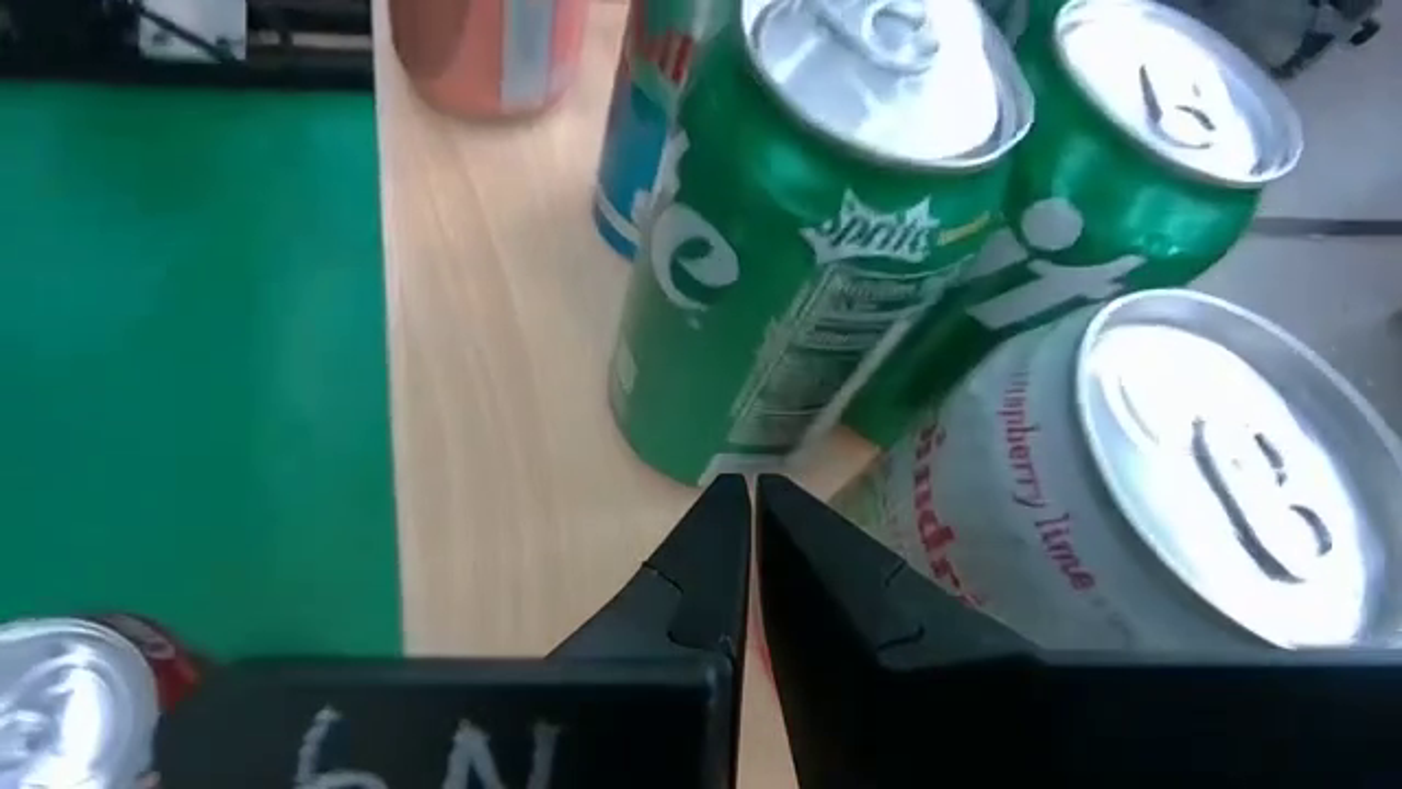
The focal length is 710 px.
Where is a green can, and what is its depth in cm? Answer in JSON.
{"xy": [855, 112], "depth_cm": 11.0}
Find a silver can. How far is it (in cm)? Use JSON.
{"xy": [1142, 492], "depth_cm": 8.8}
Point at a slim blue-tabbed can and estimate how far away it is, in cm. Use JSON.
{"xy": [673, 36], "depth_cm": 16.9}
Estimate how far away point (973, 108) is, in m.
0.12
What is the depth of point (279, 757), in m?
0.04
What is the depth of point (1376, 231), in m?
2.28
